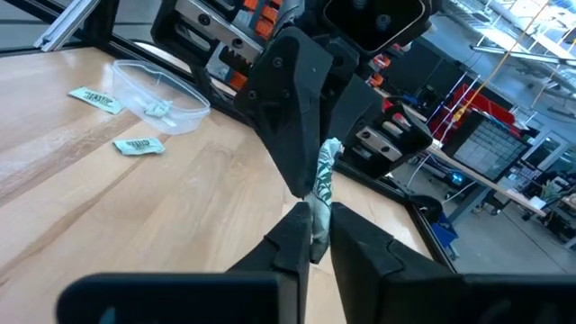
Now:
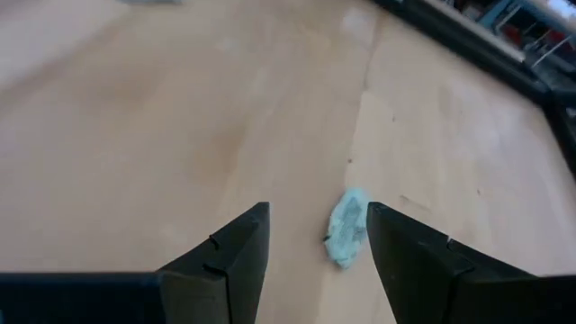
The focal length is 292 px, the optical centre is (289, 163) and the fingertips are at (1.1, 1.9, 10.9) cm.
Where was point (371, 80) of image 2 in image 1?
[287, 198]
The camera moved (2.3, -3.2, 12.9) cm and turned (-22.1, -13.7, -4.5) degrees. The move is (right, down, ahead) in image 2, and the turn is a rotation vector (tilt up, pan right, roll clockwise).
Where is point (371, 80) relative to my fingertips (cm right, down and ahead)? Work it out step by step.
Same point in image 1: (287, 198)
Lens distortion: small
Corrected for the turn = (287, 198) rotated by (22.1, 13.7, 4.5) degrees = (362, 85)
Parallax in x = 362 - 371 = -9 px, too small to triangulate
Depth ~ 29.4 cm
Right of the camera = (x - centre x) * depth / focal length = (371 - 289) * 29.4 / 292 = 8.3 cm
Down from the camera = (y - centre y) * depth / focal length = (80 - 163) * 29.4 / 292 = -8.4 cm
From the fingertips = (right, down, depth) - fingertips = (8.3, -8.4, 29.4) - (1.1, 1.9, 10.9) = (7.2, -10.3, 18.5) cm
Between the fingers? no
